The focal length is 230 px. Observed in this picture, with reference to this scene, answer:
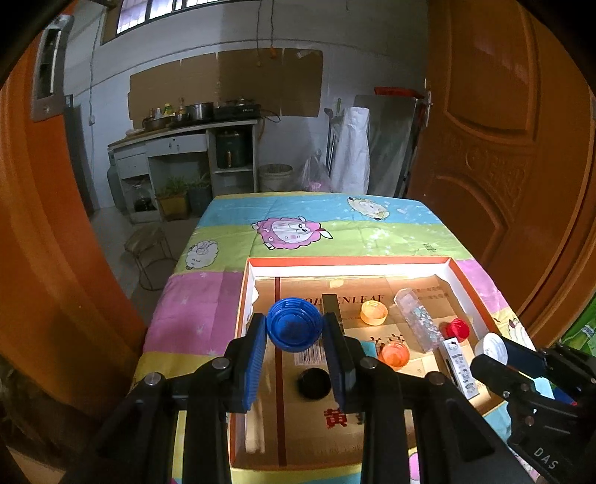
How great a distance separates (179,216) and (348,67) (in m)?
1.93

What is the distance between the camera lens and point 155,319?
0.741 feet

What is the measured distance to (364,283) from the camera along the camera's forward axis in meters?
0.29

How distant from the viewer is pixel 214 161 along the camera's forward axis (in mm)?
1472

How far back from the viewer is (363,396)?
0.220ft

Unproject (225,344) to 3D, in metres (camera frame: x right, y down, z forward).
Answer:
(-0.071, 0.086, 0.214)

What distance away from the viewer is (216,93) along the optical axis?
148.2cm

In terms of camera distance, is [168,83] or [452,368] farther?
[168,83]

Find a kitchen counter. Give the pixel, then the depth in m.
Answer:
(178,134), 1.260 m

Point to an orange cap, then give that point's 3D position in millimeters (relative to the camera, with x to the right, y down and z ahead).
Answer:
[394, 353], at (97, 91, 194)

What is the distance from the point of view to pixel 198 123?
127.1 cm

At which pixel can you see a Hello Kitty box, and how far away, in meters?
[459,366], 0.175 meters

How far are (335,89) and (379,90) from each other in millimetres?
492

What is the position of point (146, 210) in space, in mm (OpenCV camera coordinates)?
(-1282, -431, 1637)

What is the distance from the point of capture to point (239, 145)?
4.767 ft

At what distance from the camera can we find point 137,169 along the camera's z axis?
1.34m

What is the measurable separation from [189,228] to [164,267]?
0.44 meters

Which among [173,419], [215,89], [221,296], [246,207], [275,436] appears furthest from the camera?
[215,89]

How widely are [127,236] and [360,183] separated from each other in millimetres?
1818

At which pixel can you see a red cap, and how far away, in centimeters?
(455,329), 21.3 centimeters

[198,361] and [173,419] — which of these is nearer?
[173,419]

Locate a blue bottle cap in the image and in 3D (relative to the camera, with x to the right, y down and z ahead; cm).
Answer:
(294,325), at (-0.1, 3.6, 12.2)

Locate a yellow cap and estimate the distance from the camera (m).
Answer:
(373, 312), 0.239 m
